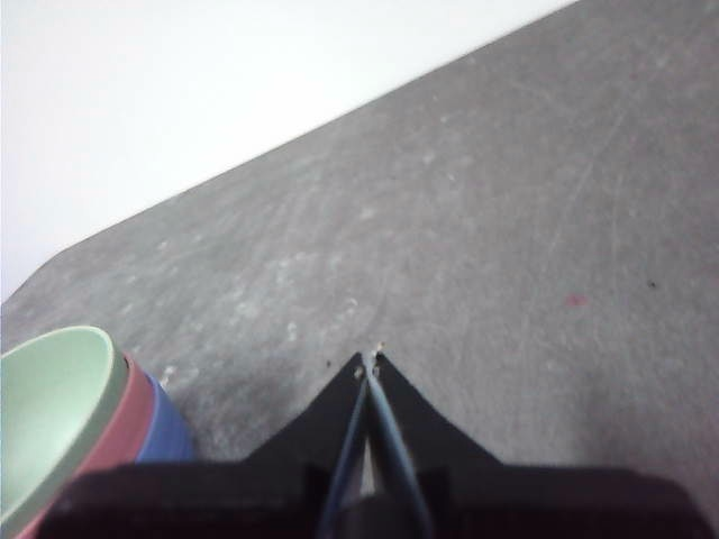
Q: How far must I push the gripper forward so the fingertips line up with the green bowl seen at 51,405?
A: 15.4 centimeters along the approach axis.
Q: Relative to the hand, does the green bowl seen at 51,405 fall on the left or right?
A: Left!
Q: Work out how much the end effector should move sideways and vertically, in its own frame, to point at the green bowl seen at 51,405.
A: Move the gripper 19.4 centimeters to the left and 11.8 centimeters down.
